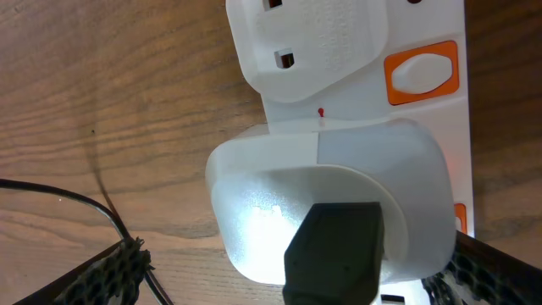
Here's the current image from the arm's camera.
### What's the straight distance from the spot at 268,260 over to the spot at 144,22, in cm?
Approx. 12.7 cm.

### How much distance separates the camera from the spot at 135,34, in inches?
Approx. 5.5 in.

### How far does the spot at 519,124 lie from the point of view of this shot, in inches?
Approx. 3.8 in.

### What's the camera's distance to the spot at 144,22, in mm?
Approx. 136 mm.

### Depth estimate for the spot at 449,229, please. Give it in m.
Approx. 0.062 m.

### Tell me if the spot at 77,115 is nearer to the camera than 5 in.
No.

